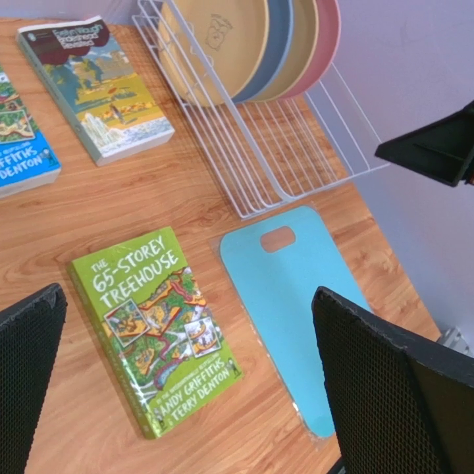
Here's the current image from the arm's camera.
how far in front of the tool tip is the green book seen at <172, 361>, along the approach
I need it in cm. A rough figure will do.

11

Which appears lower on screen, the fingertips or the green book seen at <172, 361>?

the green book seen at <172, 361>

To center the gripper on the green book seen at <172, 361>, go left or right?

left

